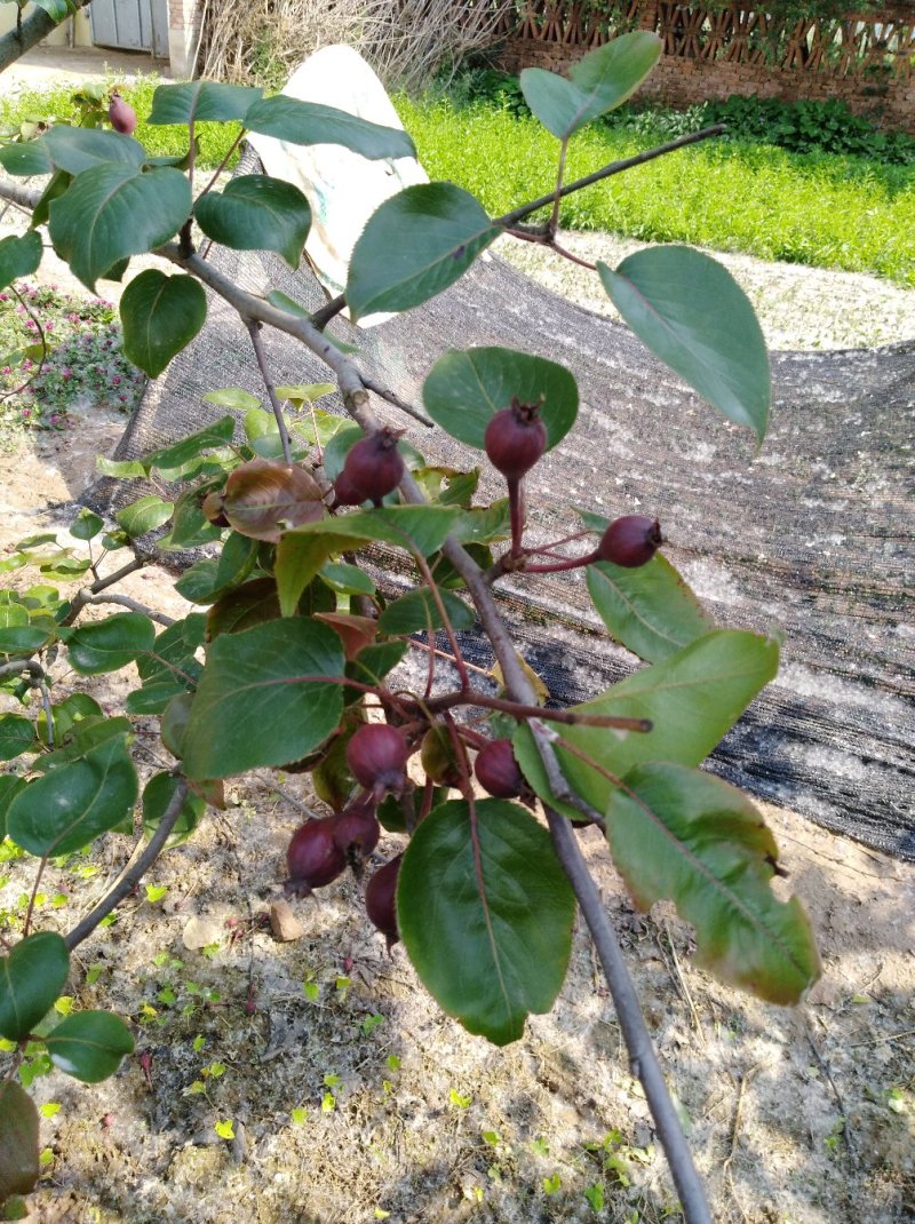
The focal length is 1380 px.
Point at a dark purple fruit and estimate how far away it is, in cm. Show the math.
Location: (384, 899)
Edges: (386, 863), (388, 950)
Size in the image = √((388 - 386)² + (950 - 863)²) = 87 px
Actual size ≈ 2.5 cm
Distance from the camera = focal length × actual size / size in the image = 1380 × 2.5 / 87 = 39.7 cm
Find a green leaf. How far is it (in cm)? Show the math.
Location: (669, 707)
Edges: (532, 786), (777, 646)
Size in the image = √((777 - 532)² + (786 - 646)²) = 282 px
Actual size ≈ 6.8 cm
Distance from the camera = focal length × actual size / size in the image = 1380 × 6.8 / 282 = 33.3 cm
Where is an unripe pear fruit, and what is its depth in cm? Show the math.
Location: (515, 439)
Edges: (507, 477), (524, 404)
Size in the image = √((524 - 507)² + (477 - 404)²) = 75 px
Actual size ≈ 2.0 cm
Distance from the camera = focal length × actual size / size in the image = 1380 × 2.0 / 75 = 36.8 cm
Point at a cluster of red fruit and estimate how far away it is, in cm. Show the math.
Location: (363, 825)
Edges: (292, 891), (507, 739)
Size in the image = √((507 - 292)² + (891 - 739)²) = 263 px
Actual size ≈ 7.3 cm
Distance from the camera = focal length × actual size / size in the image = 1380 × 7.3 / 263 = 38.3 cm
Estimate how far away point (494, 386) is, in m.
0.419
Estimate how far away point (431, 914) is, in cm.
37.0
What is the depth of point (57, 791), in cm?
49.2
